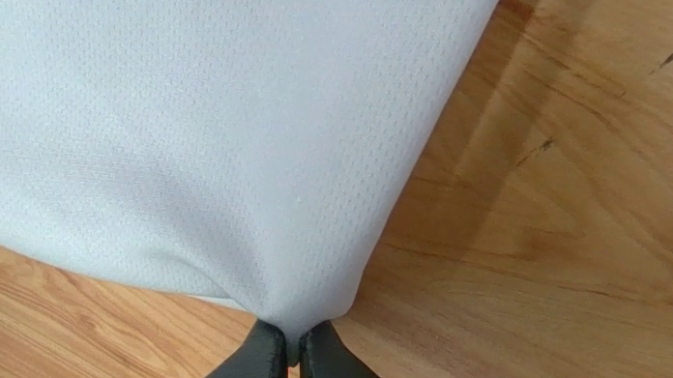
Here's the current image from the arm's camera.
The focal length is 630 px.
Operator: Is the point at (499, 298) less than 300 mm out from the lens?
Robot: Yes
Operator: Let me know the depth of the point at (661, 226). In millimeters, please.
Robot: 116
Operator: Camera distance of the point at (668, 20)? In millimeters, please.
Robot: 103
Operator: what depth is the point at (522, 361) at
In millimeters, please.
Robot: 137
